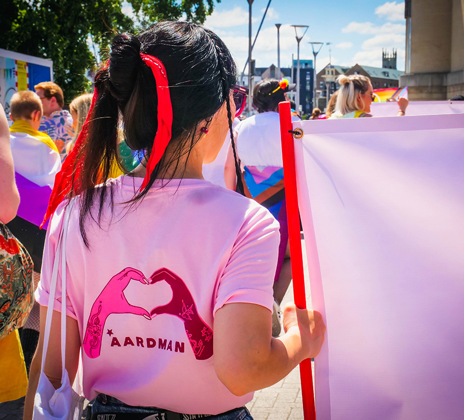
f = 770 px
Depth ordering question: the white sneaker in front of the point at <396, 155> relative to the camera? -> No
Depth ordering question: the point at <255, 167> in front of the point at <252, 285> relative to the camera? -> No
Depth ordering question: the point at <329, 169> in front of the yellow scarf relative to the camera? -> Yes
